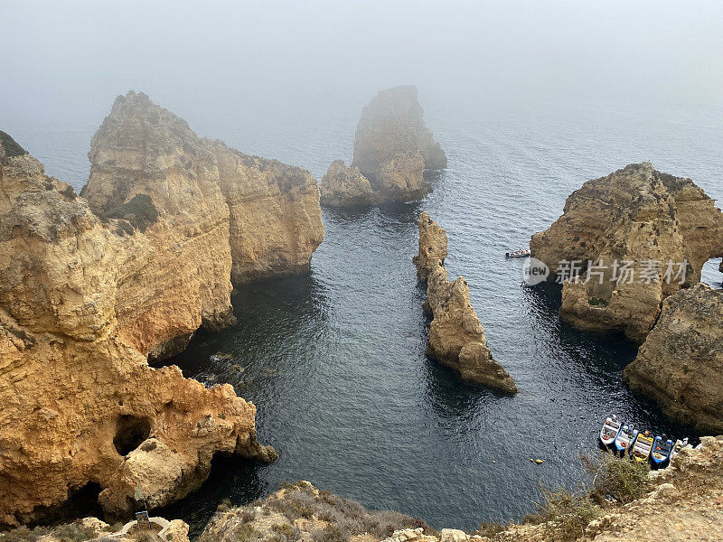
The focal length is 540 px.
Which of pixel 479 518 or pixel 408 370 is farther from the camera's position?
pixel 408 370

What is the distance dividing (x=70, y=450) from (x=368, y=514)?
708 inches

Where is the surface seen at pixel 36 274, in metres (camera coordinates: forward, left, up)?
(30.53, 18.22, -0.18)

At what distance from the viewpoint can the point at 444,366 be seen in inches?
1902

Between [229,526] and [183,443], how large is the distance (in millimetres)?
8684

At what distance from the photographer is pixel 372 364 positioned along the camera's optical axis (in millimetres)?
48562

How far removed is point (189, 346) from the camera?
165 ft

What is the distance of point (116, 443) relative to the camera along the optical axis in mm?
36625

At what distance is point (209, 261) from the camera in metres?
52.3

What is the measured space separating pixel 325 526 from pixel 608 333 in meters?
37.5

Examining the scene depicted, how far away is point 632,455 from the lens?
38.0m

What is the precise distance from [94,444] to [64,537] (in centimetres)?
884

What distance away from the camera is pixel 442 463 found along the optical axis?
3759cm

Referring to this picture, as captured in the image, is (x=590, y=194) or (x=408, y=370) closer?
(x=408, y=370)

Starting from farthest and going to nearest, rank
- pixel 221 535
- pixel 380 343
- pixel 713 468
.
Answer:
pixel 380 343 > pixel 221 535 > pixel 713 468

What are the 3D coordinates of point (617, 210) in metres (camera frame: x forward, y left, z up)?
(57.25, -26.95, 6.32)

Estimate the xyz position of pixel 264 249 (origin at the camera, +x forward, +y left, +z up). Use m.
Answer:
(63.19, 11.28, 2.47)

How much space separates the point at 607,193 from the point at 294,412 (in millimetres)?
42574

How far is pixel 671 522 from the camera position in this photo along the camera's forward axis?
18.1m

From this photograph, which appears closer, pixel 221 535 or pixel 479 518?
pixel 221 535

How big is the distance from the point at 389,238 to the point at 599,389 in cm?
3863

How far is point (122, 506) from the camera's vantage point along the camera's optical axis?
105 feet

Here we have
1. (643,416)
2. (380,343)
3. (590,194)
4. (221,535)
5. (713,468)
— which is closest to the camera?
(713,468)
